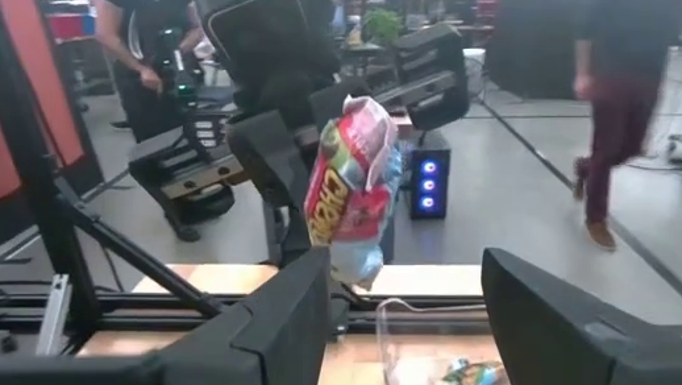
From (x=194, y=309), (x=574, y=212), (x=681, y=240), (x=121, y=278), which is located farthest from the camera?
(x=574, y=212)

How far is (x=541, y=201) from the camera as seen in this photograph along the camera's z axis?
2.998m

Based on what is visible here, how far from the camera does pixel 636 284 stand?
6.765ft

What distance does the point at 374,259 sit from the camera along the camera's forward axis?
0.542 feet

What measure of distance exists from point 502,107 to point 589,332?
582.5 centimetres

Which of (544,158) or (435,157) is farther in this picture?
(544,158)

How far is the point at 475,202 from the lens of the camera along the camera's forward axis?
3040 millimetres

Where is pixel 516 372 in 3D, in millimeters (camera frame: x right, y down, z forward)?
(37, 37, 85)

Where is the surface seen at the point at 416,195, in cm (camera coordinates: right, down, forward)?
(50.6, 2.2, 278.6)

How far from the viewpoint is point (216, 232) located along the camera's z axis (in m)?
2.754

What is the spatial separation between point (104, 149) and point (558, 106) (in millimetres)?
5213

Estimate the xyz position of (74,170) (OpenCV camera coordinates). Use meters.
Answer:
(-1.906, -0.154, 3.195)

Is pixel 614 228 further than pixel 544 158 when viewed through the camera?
No

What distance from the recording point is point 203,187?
252 millimetres

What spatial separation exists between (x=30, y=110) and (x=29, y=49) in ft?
9.129

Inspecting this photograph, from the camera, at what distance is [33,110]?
0.589 m

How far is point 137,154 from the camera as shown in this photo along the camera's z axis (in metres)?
0.238

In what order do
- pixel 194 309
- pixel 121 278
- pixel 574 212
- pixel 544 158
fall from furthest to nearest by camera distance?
pixel 544 158
pixel 574 212
pixel 121 278
pixel 194 309

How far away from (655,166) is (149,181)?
4.332 metres

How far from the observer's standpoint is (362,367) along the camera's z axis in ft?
1.967

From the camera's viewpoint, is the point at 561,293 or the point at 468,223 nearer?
the point at 561,293

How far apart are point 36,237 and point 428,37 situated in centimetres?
330.2

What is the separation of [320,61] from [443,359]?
20.08 inches
